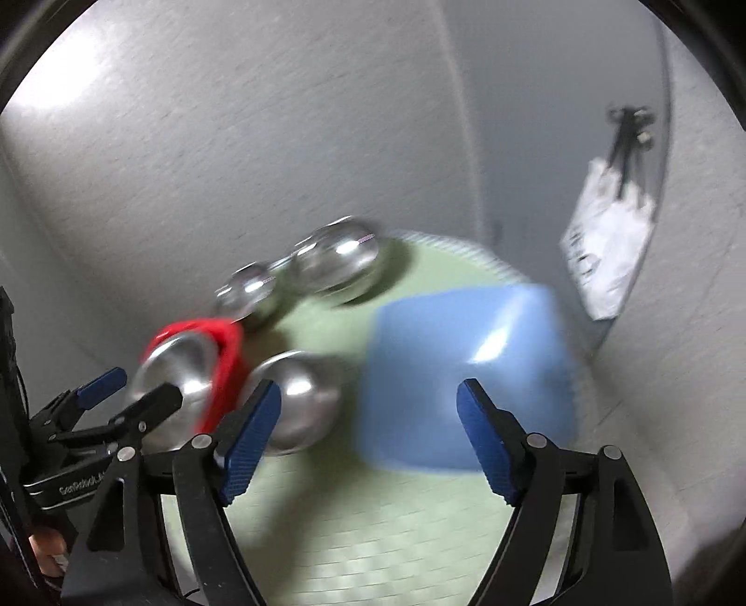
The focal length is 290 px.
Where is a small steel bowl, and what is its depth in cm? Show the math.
Position in the image: (338, 264)
Edge pixels: (300, 290), (377, 235)
Apparent span = √((377 - 300)² + (290 - 235)²) = 95 px
Real span ≈ 12.7 cm
Distance = focal length · real span / apparent span = 290 · 12.7 / 95 = 38.8 cm
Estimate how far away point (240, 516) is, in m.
0.24
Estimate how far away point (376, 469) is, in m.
0.24
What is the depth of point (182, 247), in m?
0.97
